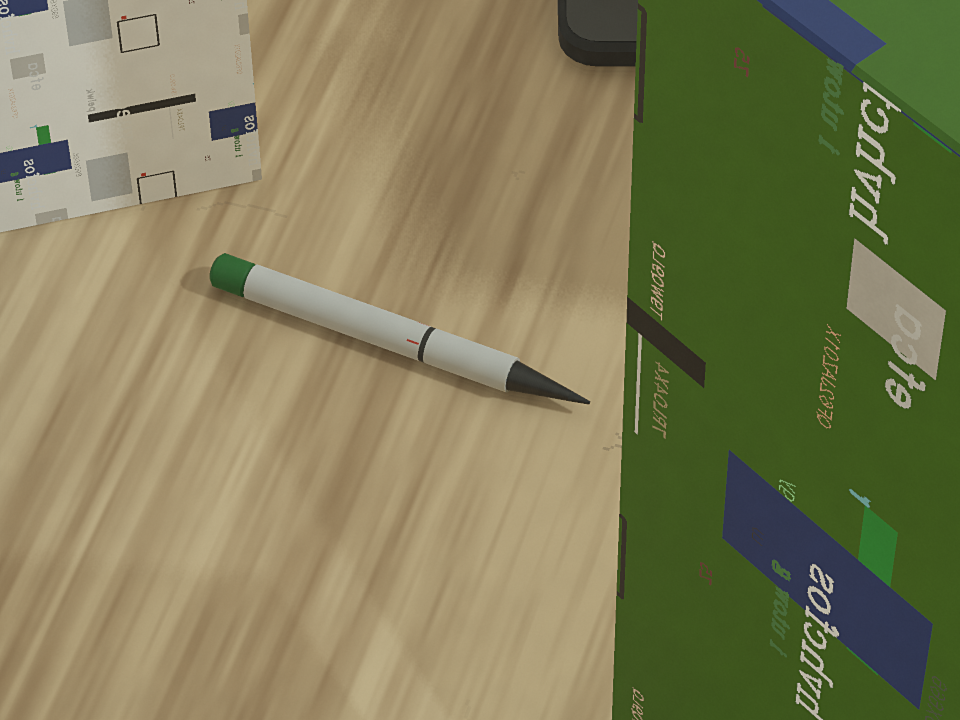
Query: How far does the pen @ <383, 328> lie from the point of view of this shot? I need it in millimeters.
Result: 788 mm.
Query: hey which is further back, the spot at <896, 33> or the spot at <609, 707>
Result: The spot at <609, 707>.
Query: How far does the spot at <462, 346> lie from the point of view of this shot? I need it in millimeters.
Result: 784 mm.
Query: Estimate depth: the spot at <63, 183>. I need it in millimeters.
Result: 809 mm.
